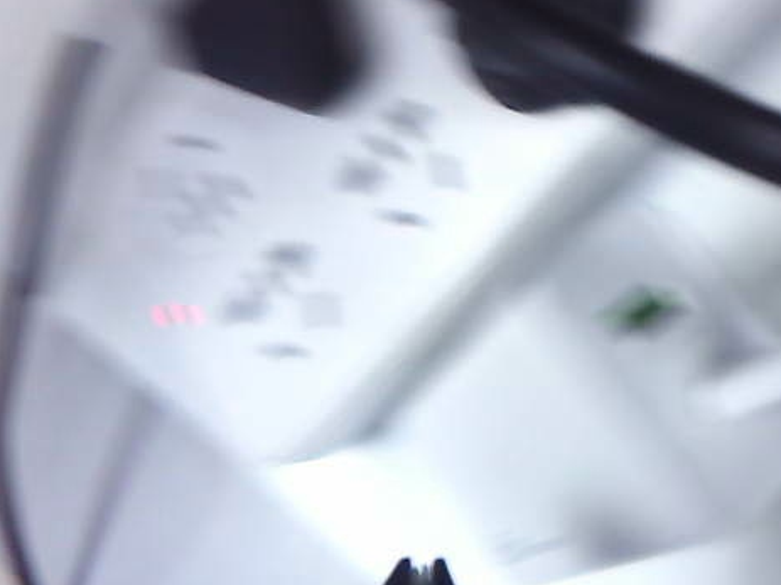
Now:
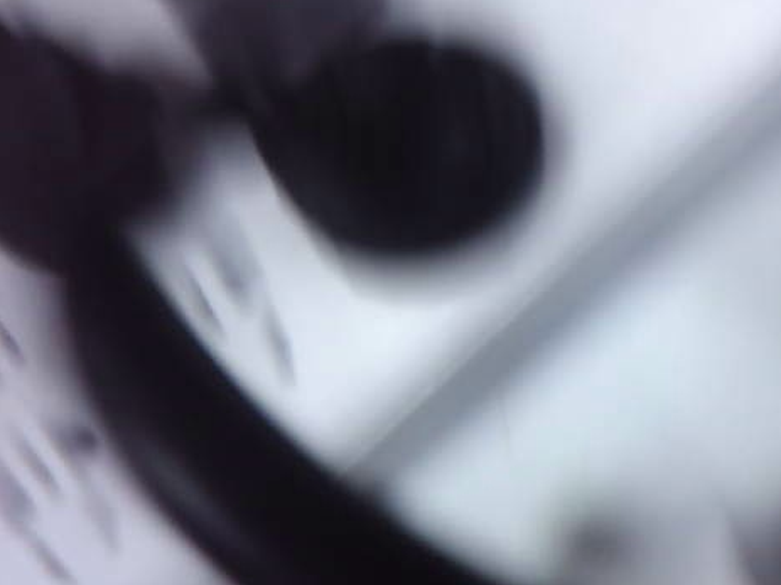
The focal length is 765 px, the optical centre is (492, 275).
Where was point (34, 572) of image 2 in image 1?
[276, 362]
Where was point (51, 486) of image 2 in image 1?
[289, 298]
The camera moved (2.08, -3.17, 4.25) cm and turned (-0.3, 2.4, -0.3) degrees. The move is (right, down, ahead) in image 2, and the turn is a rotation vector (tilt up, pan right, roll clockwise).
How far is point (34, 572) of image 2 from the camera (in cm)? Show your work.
Same point in image 1: (276, 362)
Lens distortion: small
With the camera's turn undone = (276, 362) rotated by (0.3, -2.4, 0.3) degrees = (241, 358)
Disparity in y = 358 − 572 = -214 px
Pixels from centre = 358 − 275 = 83 px
Depth = (focal length × move down − pixels from centre × move ahead) ÷ disparity = (765 × (-3.17) − 83 × 4.25) ÷ (-214) = (-2425.05 − 352.75) ÷ (-214) = -2777.8 ÷ (-214) = 13.0 cm
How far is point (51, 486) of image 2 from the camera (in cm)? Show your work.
Same point in image 1: (289, 298)
Lens distortion: small
With the camera's turn undone = (289, 298) rotated by (0.3, -2.4, 0.3) degrees = (254, 293)
Disparity in x = 254 − 51 = 203 px
Pixels from centre = 254 − 492 = -238 px
Depth = (focal length × move right − pixels from centre × move ahead) ÷ disparity = (765 × 2.08 − (-238) × 4.25) ÷ 203 = (1591.2 − (-1011.5)) ÷ 203 = 2602.7 ÷ 203 = 12.8 cm
